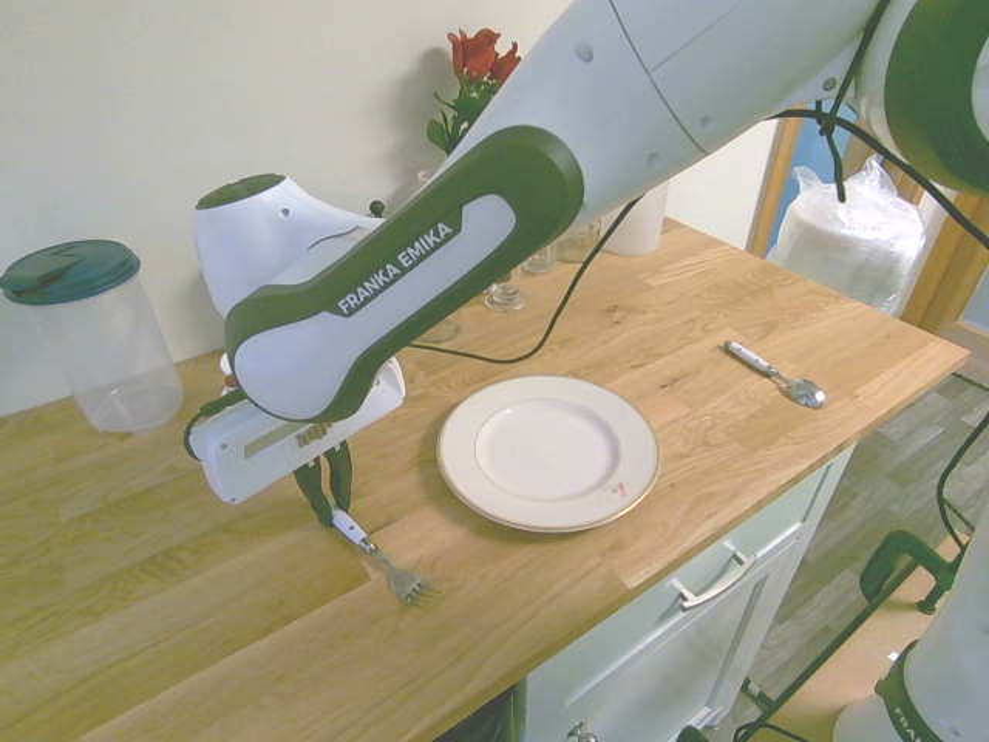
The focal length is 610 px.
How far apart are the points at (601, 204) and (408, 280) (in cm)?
11.1
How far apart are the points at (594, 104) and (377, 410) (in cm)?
39.1
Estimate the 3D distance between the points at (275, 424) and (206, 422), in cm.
5.5
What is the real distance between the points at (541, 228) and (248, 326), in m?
0.185
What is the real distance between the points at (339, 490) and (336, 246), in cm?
29.5
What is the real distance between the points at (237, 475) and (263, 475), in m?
0.025
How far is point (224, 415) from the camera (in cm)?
50.5
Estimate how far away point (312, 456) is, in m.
0.579
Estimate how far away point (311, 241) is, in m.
0.441
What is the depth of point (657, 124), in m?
0.300
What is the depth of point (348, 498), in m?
0.634
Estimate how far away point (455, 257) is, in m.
0.319
